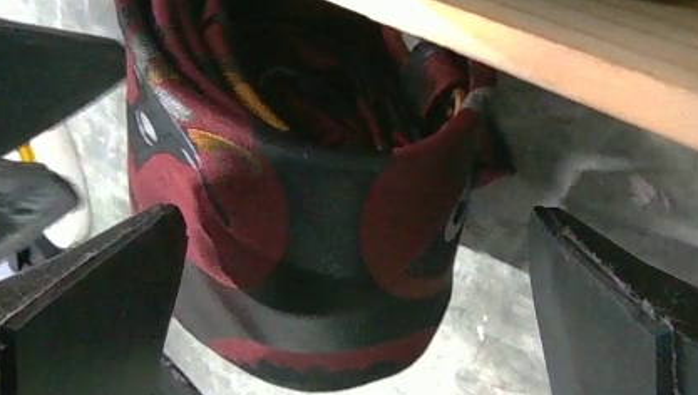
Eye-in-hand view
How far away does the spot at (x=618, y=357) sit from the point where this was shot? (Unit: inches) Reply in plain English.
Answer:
Somewhere near 3.7 in.
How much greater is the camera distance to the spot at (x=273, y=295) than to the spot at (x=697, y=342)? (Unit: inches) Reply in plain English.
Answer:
2.5 in farther.
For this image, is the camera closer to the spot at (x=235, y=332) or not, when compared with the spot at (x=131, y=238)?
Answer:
No
